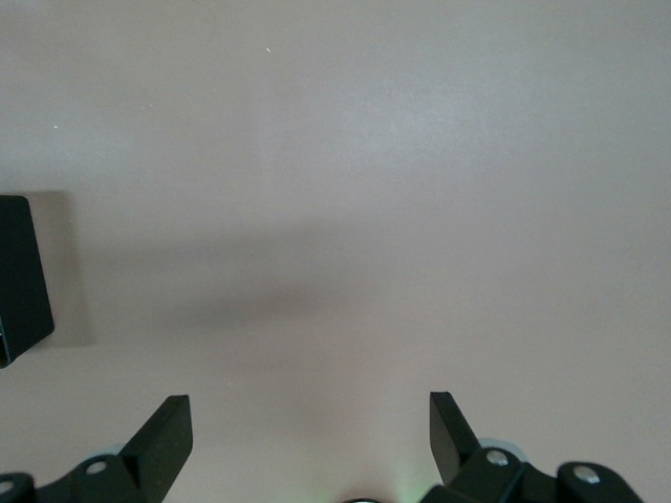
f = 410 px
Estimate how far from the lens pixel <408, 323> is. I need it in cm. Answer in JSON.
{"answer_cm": 63.6}
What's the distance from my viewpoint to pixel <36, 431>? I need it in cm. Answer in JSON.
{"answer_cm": 70.5}
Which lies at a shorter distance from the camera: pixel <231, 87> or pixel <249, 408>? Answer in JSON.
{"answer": "pixel <231, 87>"}
